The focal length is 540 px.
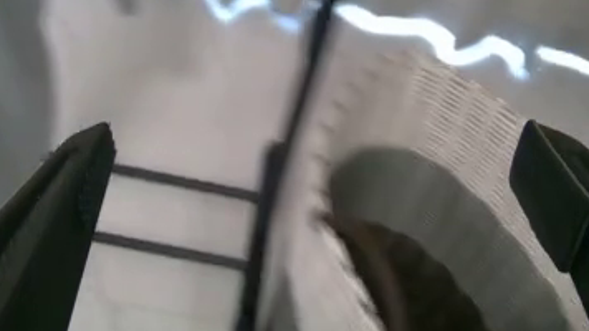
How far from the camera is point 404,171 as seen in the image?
2.579 feet

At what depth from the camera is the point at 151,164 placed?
1027mm

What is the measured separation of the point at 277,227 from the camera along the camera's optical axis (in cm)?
97.9

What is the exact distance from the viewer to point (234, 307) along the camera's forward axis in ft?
2.945

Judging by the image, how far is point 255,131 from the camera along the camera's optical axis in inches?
44.17

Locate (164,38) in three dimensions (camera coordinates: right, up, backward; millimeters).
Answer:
(-300, 293, -1230)

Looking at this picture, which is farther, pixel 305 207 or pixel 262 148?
pixel 262 148

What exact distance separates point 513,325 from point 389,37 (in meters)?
0.836

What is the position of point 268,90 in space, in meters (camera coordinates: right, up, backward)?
(-0.057, 0.167, -1.196)

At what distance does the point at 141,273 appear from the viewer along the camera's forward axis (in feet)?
2.951

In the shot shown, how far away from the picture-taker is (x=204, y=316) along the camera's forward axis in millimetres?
880

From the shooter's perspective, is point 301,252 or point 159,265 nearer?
point 301,252

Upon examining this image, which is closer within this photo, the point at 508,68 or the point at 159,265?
the point at 159,265

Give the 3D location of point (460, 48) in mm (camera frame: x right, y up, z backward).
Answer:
(421, 296, -1373)

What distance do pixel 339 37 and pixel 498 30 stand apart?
0.402m

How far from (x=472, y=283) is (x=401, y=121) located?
262mm

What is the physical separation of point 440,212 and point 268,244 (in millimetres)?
317

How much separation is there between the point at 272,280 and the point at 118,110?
18.69 inches

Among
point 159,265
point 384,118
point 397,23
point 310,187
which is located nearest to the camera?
point 310,187

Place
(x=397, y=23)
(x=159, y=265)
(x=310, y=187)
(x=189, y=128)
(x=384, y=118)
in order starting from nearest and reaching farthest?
(x=310, y=187) → (x=384, y=118) → (x=159, y=265) → (x=189, y=128) → (x=397, y=23)

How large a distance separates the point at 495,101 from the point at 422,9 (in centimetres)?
77.4

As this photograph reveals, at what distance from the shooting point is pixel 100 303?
860mm

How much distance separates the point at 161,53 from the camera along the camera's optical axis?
1.200 metres
